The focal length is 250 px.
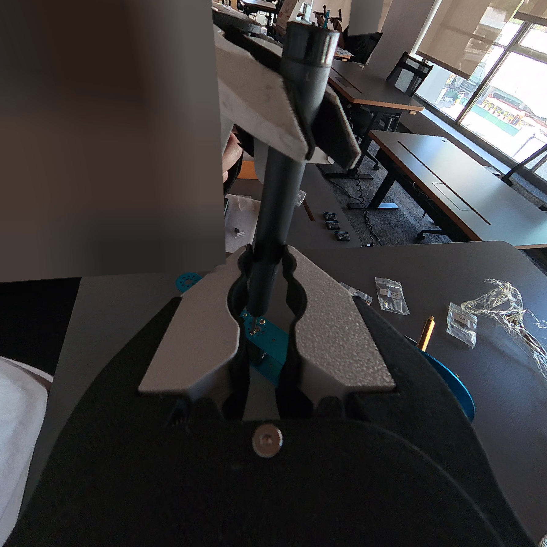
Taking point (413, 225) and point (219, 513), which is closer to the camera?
point (219, 513)

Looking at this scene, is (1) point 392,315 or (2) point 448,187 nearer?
(1) point 392,315

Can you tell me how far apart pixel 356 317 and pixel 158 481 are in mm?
68

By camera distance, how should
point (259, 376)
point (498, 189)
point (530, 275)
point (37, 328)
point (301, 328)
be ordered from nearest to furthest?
point (301, 328) → point (259, 376) → point (530, 275) → point (37, 328) → point (498, 189)

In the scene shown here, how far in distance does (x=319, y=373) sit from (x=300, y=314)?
27 mm

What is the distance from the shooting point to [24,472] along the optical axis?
0.609ft

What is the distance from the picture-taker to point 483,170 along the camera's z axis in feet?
5.79

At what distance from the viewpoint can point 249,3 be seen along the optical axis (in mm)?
4408

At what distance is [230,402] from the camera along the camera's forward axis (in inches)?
9.45

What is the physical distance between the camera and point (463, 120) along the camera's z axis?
3339 millimetres

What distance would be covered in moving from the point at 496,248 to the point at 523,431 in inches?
13.80

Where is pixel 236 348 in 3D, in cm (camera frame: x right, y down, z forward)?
(-1.1, 2.3, 7.5)

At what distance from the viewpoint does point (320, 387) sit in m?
0.07

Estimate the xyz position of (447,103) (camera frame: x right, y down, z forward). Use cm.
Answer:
(251.4, -244.0, 351.0)

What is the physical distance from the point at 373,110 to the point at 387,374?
2.65m

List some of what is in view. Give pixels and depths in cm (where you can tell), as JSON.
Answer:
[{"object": "blue bracket", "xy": [269, 346], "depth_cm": 21.0}, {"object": "screw", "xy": [257, 328], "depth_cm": 22.0}, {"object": "blue wheel", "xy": [454, 388]}]

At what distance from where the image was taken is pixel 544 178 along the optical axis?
1.81m

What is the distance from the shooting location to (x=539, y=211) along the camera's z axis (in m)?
1.53
